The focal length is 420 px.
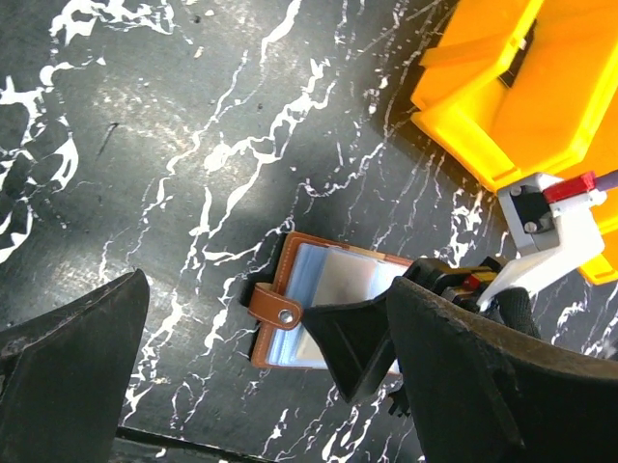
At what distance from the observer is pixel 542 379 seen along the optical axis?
69 millimetres

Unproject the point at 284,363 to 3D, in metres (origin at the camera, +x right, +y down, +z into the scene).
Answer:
(-0.019, 0.099, 0.311)

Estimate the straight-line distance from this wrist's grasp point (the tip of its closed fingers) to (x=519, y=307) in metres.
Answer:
0.137

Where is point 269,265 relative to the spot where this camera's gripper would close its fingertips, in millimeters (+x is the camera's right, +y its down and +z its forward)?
(-13, 6, 153)

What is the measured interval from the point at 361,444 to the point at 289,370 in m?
0.128

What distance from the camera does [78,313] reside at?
0.100 meters

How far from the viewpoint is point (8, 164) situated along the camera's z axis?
20.2 cm

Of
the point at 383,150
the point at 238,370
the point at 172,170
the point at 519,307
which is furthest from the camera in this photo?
the point at 383,150

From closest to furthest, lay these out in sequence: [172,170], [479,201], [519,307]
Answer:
[519,307], [172,170], [479,201]

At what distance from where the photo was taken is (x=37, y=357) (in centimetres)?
7.6

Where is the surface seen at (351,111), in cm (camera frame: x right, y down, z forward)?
(3.1, -9.0, 31.6)

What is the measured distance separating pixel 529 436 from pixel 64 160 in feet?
0.771

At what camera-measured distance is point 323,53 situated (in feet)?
0.961

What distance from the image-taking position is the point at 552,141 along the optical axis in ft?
1.151

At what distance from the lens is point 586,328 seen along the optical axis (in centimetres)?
60.0

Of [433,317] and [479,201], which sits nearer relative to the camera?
[433,317]

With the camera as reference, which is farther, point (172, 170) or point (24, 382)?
point (172, 170)

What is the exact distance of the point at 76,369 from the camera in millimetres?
93

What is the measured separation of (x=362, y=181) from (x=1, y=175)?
0.241 meters

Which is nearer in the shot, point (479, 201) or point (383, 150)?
point (383, 150)

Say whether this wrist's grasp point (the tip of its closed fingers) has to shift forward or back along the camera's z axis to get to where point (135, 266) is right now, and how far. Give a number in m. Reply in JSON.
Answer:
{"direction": "forward", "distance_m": 0.100}

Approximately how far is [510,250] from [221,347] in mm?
331

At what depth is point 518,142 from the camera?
37.4cm

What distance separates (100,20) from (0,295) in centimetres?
15.9

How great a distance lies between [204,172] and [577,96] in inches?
11.93

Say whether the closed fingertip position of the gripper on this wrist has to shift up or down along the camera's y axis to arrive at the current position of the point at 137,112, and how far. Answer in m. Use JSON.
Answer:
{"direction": "up", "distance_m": 0.088}

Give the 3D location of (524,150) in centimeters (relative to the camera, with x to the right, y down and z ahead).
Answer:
(17.9, -6.7, 36.5)
